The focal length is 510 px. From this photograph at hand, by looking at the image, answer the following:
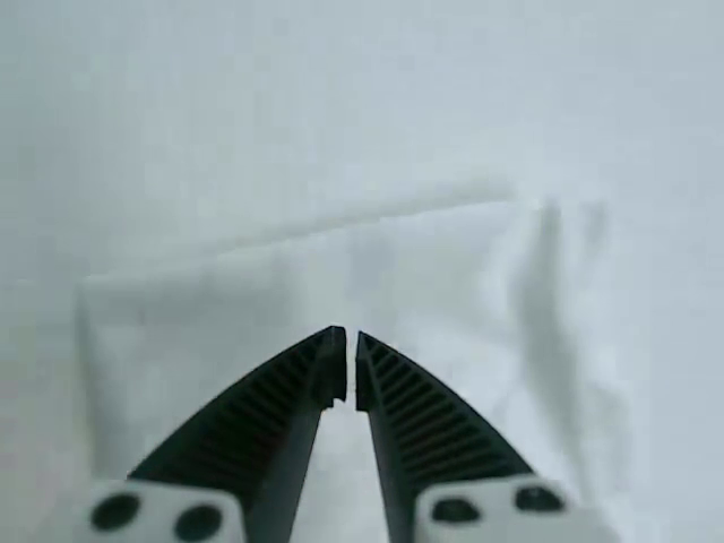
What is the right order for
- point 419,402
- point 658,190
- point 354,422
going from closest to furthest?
point 419,402
point 354,422
point 658,190

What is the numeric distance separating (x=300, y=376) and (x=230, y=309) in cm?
7.5

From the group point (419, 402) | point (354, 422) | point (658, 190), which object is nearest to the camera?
point (419, 402)

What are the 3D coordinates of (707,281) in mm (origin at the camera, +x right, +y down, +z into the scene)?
(128, 4, 196)

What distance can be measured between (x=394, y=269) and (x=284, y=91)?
3.19 inches

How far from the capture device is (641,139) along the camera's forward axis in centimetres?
20.1

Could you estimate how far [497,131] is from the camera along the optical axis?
198mm

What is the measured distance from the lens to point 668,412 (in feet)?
0.62

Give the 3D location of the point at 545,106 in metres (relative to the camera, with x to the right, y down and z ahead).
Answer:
(0.067, -0.064, 0.200)

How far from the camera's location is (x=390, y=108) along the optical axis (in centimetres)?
19.6

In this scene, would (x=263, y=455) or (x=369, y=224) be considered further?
(x=369, y=224)

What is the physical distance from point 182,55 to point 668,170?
0.19 meters

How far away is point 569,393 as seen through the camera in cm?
17.3

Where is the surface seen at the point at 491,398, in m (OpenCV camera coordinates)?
(0.041, 0.044, 0.176)

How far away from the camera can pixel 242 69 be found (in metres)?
0.20

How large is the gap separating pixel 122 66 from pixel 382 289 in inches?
5.07

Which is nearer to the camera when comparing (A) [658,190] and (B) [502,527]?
(B) [502,527]

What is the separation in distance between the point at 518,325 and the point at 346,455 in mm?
72

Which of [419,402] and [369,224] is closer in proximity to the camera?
[419,402]

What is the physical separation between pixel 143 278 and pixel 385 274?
0.09 metres

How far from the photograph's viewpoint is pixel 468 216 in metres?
0.18

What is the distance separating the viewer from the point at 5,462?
0.17 m

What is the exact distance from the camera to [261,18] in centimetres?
19.8
